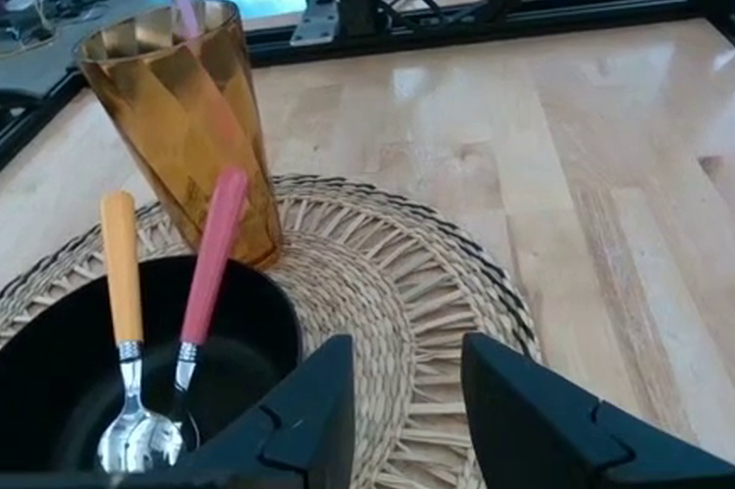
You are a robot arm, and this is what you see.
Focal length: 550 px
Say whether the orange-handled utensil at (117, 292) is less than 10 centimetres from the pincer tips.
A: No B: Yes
A
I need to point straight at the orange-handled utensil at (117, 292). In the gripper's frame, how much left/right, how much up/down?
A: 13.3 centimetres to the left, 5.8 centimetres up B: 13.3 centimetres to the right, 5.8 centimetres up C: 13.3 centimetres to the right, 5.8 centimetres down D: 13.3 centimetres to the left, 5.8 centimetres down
D
